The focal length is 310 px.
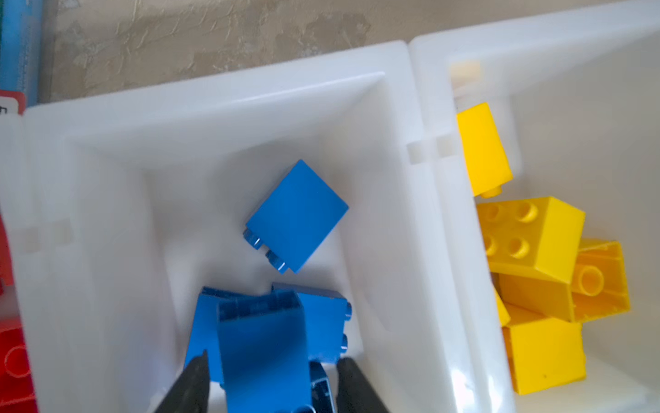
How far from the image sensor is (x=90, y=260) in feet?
0.26

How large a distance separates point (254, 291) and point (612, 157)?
0.604ft

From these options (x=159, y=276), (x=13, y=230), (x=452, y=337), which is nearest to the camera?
(x=13, y=230)

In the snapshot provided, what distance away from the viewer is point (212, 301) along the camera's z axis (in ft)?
0.47

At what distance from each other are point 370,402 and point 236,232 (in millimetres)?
109

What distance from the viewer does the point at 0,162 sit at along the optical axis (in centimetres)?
7.2

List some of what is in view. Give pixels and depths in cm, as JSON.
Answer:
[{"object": "blue brick", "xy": [263, 348], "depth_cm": 11.0}]

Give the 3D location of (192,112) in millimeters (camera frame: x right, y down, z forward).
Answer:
(-43, -27, 88)

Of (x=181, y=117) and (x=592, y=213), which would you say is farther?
(x=592, y=213)

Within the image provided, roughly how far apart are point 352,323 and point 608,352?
0.438 ft

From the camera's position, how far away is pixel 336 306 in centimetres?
16.1

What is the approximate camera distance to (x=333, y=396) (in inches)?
6.72

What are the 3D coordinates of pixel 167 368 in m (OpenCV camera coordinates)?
(-0.072, 0.067, 0.127)

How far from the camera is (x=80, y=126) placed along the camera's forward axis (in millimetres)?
78

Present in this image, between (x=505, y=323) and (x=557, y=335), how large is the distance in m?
0.03

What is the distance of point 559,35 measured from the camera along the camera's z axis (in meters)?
0.12

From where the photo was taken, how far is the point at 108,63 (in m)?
0.15

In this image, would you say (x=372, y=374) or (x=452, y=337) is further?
(x=372, y=374)
